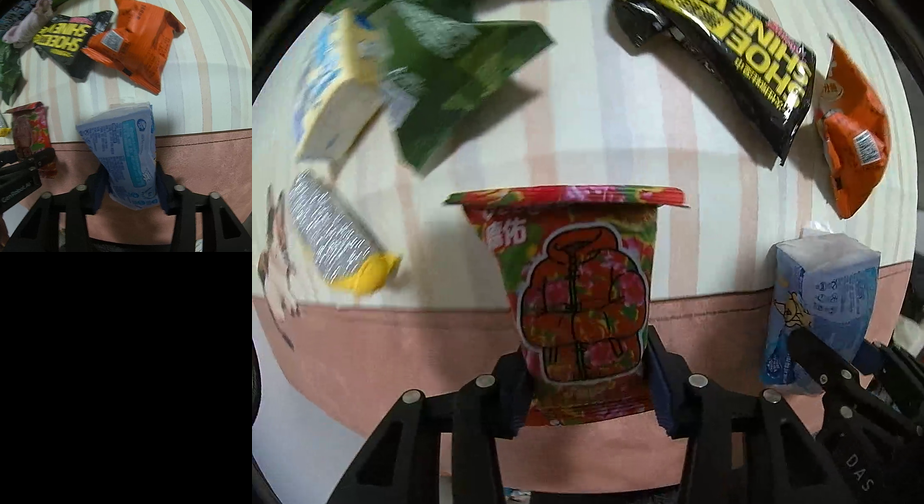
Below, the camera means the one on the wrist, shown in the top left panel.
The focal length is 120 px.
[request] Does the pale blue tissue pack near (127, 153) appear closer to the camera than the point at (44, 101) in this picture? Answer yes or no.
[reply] Yes
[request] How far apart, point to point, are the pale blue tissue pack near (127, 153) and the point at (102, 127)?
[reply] 2.3 cm
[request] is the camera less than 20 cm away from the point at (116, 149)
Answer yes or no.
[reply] Yes
